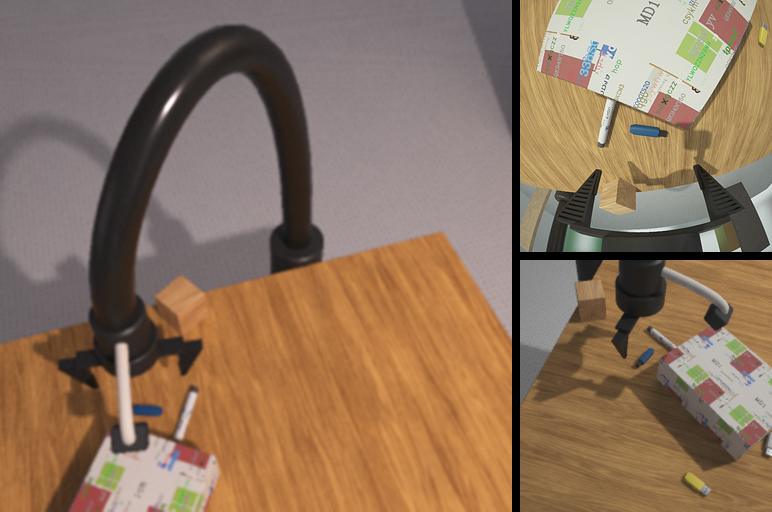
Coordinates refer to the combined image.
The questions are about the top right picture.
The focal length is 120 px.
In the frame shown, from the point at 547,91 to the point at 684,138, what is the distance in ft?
0.717

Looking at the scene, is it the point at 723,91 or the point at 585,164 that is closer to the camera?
the point at 723,91

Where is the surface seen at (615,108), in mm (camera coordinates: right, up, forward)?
(-39, 22, 156)

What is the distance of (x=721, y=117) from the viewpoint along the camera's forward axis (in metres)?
0.170

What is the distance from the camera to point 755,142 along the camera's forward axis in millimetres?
208

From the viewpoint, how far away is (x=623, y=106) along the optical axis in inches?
6.09

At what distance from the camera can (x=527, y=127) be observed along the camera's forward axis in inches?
6.36

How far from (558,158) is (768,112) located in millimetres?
445

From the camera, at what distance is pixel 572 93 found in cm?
14.1

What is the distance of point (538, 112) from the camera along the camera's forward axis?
0.149 metres

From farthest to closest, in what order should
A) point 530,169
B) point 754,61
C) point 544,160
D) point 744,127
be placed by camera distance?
point 530,169 → point 544,160 → point 744,127 → point 754,61

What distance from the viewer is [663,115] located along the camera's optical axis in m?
0.093

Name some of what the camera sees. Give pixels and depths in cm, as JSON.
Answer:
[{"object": "marker", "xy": [606, 121], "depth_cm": 15.2}, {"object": "plug", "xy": [647, 131], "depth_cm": 16.3}, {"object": "block", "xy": [618, 197], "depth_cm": 19.6}]

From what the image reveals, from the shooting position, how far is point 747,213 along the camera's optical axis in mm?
1295

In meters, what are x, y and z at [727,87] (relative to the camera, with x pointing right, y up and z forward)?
(0.115, 0.055, 0.144)

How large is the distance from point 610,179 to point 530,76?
239 mm

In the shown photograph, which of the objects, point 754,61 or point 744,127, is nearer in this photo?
point 754,61

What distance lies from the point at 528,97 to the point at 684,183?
13.97 inches
